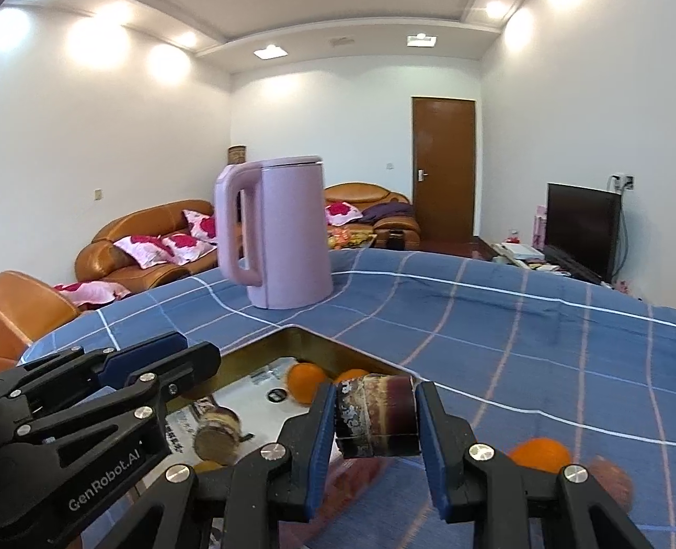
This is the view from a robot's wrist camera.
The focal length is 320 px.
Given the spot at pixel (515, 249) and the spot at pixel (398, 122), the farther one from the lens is the spot at pixel (398, 122).
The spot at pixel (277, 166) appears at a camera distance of 0.41 m.
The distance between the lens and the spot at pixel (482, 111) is 3.63 m.
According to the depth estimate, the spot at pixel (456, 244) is 4.16 m from the camera.
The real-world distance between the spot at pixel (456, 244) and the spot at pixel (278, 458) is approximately 4.43 m.
